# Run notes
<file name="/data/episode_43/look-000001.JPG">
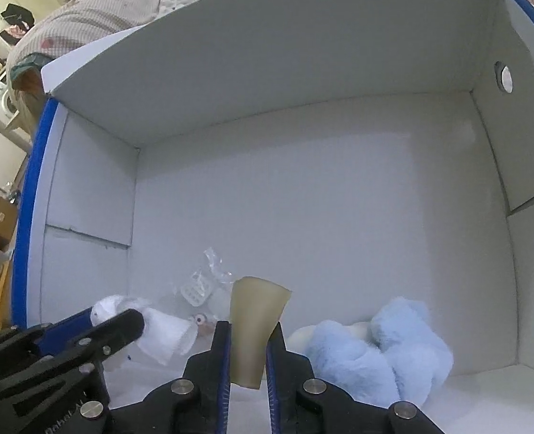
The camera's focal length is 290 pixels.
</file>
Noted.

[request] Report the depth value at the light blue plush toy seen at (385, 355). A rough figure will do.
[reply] about 11 cm
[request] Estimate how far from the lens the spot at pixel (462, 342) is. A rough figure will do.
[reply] about 15 cm
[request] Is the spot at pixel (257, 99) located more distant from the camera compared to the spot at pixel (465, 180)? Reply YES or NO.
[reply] YES
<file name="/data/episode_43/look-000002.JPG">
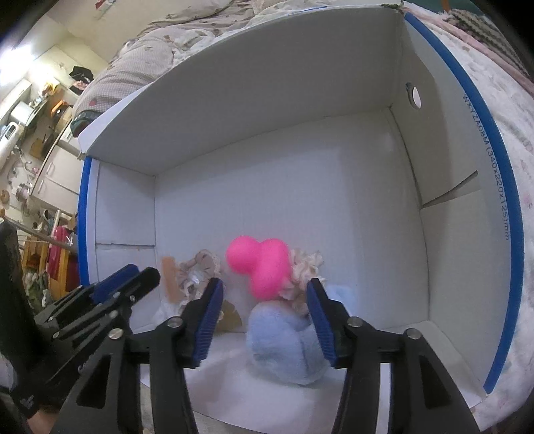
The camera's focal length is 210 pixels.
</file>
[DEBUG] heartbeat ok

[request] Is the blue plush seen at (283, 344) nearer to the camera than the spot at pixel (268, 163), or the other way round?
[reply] the blue plush seen at (283, 344)
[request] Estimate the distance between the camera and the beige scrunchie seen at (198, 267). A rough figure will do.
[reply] about 20 cm
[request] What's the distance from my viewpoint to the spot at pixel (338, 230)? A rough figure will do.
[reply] about 17 cm
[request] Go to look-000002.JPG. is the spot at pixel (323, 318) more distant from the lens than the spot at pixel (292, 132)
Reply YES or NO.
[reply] NO
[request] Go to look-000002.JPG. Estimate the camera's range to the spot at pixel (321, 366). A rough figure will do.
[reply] about 10 cm
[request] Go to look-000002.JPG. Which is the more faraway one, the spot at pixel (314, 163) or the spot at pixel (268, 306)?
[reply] the spot at pixel (314, 163)
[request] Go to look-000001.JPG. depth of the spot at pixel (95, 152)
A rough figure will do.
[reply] about 23 cm
